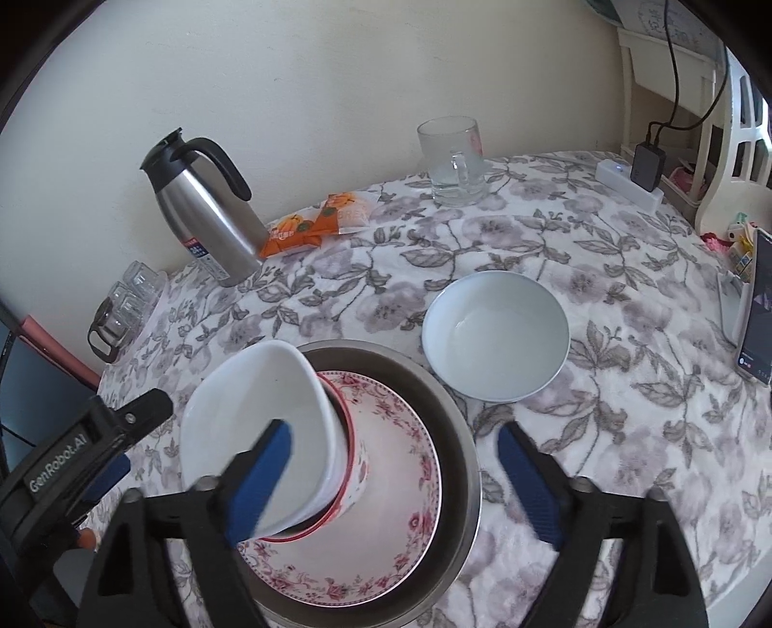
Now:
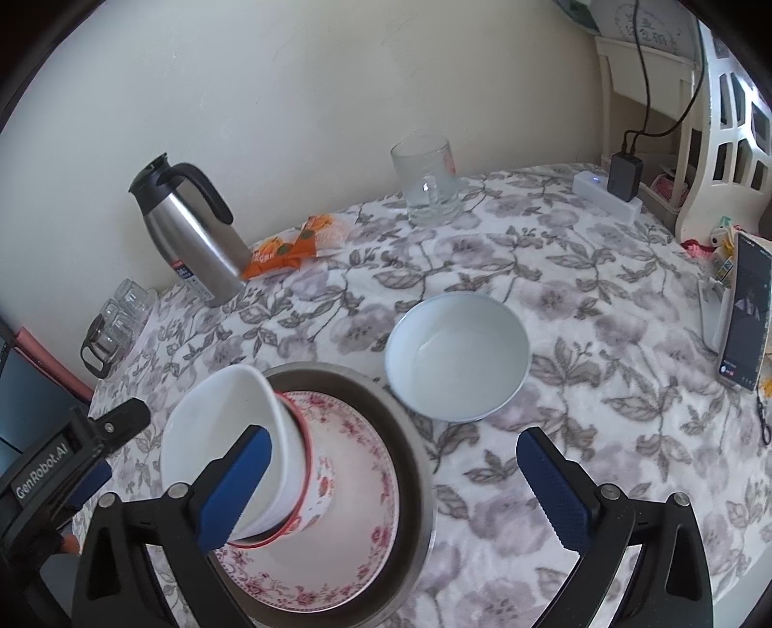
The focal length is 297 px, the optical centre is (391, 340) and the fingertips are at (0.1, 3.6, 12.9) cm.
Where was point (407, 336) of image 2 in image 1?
[443, 314]
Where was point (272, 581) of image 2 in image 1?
[299, 574]
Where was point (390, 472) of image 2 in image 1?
[433, 455]
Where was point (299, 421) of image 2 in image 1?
[338, 402]
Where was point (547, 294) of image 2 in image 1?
[578, 277]
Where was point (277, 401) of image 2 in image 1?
[318, 379]
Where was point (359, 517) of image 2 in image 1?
[395, 503]
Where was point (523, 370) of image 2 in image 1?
[564, 350]
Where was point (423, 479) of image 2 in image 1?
[468, 462]
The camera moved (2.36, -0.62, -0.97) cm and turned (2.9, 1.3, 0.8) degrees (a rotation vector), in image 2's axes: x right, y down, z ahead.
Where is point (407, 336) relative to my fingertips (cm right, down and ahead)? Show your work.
Same point in image 1: (443, 314)
Lens distortion: small
With the camera's turn undone = (443, 314) rotated by (-2.9, -1.3, -0.8) degrees = (436, 328)
Shift in x = 436 - 407 = 29 px
Pixels from centre = 436 - 391 = 45 px
Depth = (focal length * move right - pixels from centre * move ahead) / shift = (297 * 2.36 - 45 * (-0.97)) / 29 = (700.92 - (-43.65)) / 29 = 744.57 / 29 = 25.7 cm
Right of the camera = (x - centre x) * depth / focal length = (407 - 391) * 25.7 / 297 = 1.4 cm
Down from the camera = (y - centre y) * depth / focal length = (336 - 340) * 25.7 / 297 = -0.3 cm
Offset = (right, down, depth) - fingertips = (1.4, -0.3, 25.7) - (0.1, 3.6, 12.9) = (1.3, -3.9, 12.8) cm
Would the fingertips close on that exact spot? no
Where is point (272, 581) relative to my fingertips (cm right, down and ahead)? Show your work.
Same point in image 1: (299, 574)
Lens distortion: too large to triangulate
Depth ~ 16.1 cm
Right of the camera ~ -9.3 cm
Down from the camera ~ 18.9 cm
Offset = (right, down, depth) - fingertips = (-9.3, 18.9, 16.1) - (0.1, 3.6, 12.9) = (-9.4, 15.3, 3.2) cm
Would the fingertips close on that exact spot? no
